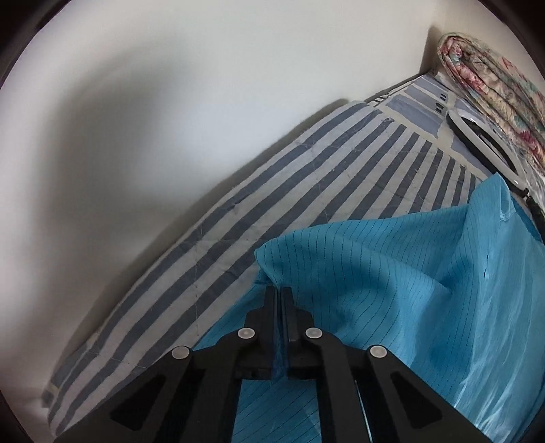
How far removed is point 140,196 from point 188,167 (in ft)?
0.164

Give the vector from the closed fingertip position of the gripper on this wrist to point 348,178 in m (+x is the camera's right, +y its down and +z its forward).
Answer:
(0.072, -0.090, 0.062)

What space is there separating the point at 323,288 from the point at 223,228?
0.102 metres

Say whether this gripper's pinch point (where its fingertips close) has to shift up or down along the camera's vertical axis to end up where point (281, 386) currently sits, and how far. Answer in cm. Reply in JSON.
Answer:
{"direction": "down", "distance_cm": 4.5}

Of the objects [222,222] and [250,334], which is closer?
[250,334]

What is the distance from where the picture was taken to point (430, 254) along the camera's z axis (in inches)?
4.87

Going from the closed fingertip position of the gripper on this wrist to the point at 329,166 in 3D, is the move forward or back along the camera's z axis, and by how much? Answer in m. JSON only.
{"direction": "forward", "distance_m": 0.071}

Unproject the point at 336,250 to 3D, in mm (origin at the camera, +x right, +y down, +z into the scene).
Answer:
(35, 10, 112)

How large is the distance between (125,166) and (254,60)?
13.9 centimetres

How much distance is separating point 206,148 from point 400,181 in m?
0.193

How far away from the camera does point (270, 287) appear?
11.5 centimetres

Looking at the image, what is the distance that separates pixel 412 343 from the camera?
0.093m

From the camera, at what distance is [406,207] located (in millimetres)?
169

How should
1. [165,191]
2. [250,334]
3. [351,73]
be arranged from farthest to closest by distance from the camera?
[351,73] → [165,191] → [250,334]

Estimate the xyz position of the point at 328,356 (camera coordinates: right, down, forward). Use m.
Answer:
(0.019, 0.042, 0.061)

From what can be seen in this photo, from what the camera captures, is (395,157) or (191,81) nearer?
(191,81)

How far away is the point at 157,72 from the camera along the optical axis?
0.307 feet

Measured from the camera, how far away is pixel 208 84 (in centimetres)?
12.9

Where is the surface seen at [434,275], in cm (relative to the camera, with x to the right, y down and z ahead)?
(11.7, 3.1, 11.7)

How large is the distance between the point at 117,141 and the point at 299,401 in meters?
0.198

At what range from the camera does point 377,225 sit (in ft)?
0.462

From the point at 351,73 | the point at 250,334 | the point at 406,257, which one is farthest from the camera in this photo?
the point at 351,73

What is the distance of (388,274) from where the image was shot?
0.320ft

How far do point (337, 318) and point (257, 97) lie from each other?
19.4cm

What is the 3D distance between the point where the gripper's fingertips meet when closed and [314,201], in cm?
9.0

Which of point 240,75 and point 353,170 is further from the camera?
point 353,170

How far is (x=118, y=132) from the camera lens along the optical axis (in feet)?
0.336
